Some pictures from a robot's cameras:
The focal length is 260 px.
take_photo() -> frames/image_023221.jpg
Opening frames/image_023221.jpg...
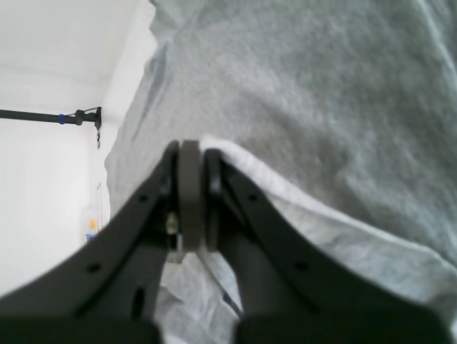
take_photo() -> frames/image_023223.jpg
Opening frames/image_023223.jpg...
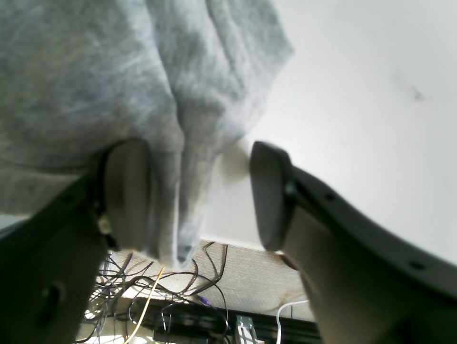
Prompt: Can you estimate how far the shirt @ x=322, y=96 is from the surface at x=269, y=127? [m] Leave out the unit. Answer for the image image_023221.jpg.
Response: 0.052

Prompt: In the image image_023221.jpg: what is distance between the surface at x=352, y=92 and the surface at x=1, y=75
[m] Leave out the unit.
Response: 0.946

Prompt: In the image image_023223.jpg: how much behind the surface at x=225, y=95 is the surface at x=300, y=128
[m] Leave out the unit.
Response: 0.035

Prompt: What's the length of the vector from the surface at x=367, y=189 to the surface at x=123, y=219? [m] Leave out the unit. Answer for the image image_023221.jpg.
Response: 0.143

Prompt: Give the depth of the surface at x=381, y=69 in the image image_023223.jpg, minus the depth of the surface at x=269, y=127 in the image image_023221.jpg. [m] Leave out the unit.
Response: -0.083

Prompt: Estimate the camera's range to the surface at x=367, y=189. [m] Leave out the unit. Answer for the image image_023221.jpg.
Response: 0.163

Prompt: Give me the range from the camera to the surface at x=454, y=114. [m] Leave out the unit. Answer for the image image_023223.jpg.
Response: 0.155

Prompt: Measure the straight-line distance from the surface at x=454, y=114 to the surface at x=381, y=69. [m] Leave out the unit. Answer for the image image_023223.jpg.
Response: 0.048

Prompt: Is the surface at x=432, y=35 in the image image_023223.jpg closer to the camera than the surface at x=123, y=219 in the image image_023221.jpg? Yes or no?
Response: no

